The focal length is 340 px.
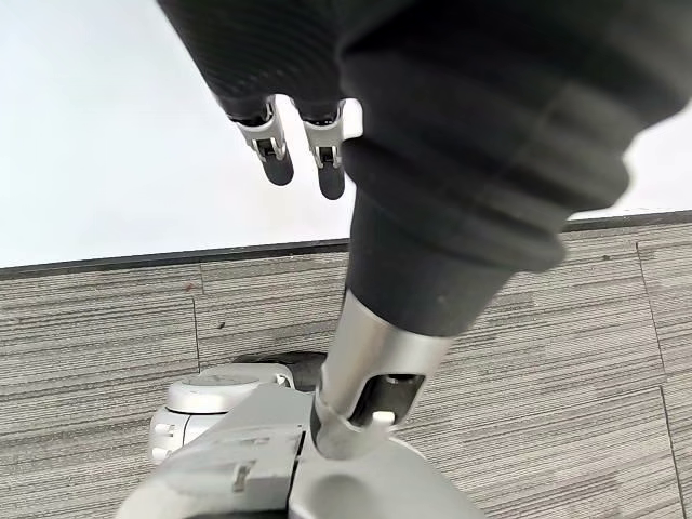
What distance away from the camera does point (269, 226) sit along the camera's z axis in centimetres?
49.5

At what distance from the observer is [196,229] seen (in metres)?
0.48

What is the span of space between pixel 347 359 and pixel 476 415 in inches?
22.17

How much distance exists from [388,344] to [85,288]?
0.58 meters

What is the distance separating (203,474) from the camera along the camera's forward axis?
0.10 meters

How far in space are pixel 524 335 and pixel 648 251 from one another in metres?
0.32

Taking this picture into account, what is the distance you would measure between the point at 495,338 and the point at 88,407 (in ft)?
2.06

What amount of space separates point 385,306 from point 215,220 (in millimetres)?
466

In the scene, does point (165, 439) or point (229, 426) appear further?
point (165, 439)

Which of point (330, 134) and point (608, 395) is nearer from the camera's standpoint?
point (330, 134)

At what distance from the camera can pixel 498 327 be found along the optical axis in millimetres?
579

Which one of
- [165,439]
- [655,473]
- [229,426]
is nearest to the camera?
[229,426]

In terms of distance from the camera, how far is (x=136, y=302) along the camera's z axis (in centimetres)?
49.8

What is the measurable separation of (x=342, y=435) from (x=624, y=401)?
2.403ft

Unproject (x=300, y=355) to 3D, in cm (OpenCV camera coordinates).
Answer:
(-7.9, 11.5, 51.1)

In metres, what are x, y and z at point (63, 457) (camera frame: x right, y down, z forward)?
(-0.396, 0.245, 0.460)

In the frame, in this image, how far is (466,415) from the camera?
55.1cm

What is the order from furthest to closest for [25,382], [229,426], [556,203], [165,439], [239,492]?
[25,382] → [165,439] → [229,426] → [239,492] → [556,203]

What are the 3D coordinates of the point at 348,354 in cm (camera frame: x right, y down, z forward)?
(-0.1, 1.6, 7.0)

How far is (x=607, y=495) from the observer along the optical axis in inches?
22.56

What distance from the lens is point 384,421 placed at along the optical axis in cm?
7.8

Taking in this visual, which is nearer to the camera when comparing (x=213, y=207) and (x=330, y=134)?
(x=330, y=134)

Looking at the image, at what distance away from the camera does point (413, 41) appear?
0.04 metres
